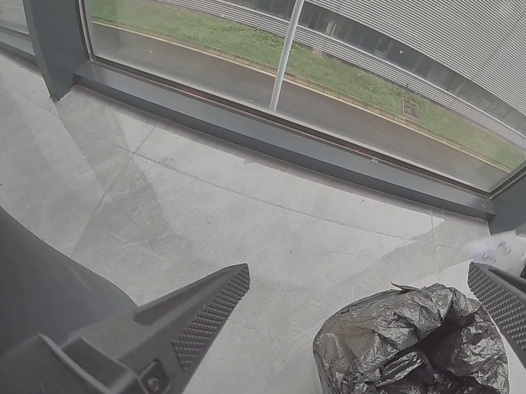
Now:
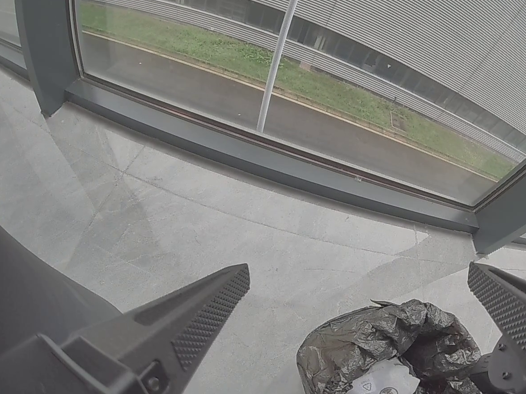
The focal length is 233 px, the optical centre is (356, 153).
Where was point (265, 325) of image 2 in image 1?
[277, 310]
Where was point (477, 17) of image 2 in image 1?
[491, 2]
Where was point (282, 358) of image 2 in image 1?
[294, 343]
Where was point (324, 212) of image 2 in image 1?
[335, 198]
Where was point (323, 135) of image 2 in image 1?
[335, 121]
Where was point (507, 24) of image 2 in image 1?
[522, 10]
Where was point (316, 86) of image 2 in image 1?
[328, 72]
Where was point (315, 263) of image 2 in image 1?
[327, 249]
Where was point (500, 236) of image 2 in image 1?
[515, 224]
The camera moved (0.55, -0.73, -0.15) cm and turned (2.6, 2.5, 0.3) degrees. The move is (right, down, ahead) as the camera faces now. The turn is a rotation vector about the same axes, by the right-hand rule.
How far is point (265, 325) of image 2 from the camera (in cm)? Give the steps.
Match in image 1: (277, 310)
Lens distortion: too large to triangulate
Depth ≈ 35.2 cm
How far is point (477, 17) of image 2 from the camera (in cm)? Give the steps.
Match in image 1: (491, 2)
Lens distortion: too large to triangulate
Depth ≈ 38.3 cm
